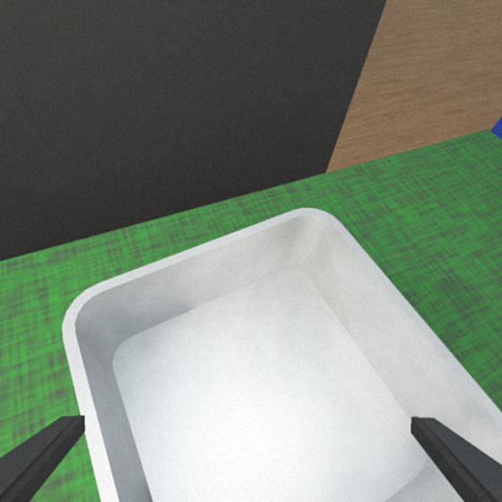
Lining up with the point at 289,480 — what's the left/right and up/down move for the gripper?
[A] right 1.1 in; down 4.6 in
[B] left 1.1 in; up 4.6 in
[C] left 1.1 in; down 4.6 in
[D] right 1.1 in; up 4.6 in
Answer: A
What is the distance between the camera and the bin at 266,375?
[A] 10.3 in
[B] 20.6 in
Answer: A
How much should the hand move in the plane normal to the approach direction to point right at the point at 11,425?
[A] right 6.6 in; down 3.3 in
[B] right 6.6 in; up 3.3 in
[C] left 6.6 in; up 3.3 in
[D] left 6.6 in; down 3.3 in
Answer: D
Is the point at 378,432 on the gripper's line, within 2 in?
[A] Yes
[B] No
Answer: B
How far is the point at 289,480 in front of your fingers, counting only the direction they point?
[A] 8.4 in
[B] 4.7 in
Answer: B
